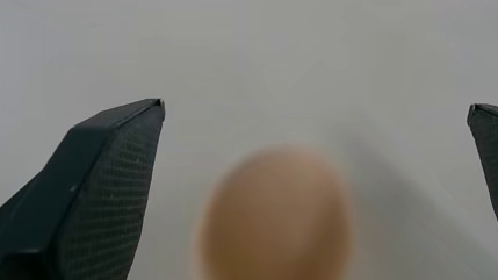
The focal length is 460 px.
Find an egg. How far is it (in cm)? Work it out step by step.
Pixel: (275, 231)
Edges: (197, 239), (351, 239)
Apparent size = 351 - 197 = 154 px
Actual size ≈ 3.9 cm
Distance = focal length × actual size / apparent size = 460 × 3.9 / 154 = 11.6 cm
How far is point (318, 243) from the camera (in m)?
0.117
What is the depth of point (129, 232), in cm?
7.9
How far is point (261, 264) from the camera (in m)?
0.113
